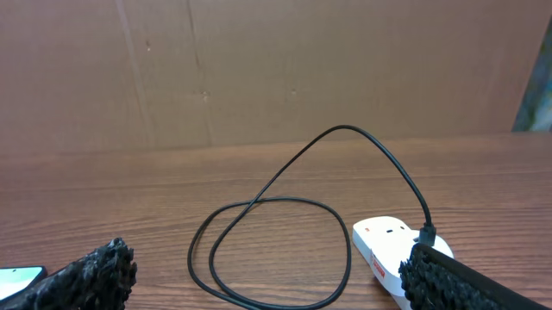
> Up or down from the gripper's aim in the wrist cam: how far to the phone?
1: 0.192 m up
2: 0.192 m down
2: 0.192 m down
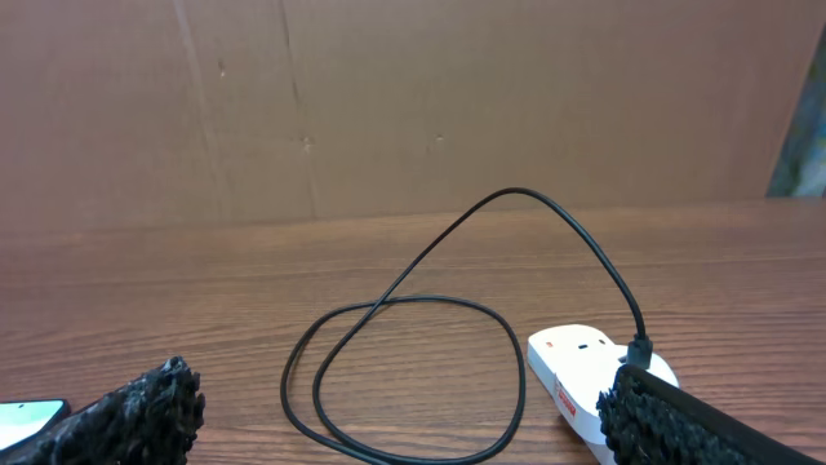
> Up or down from the gripper's aim in the wrist cam: how far to the phone?
1: 0.192 m up
2: 0.192 m down
2: 0.192 m down
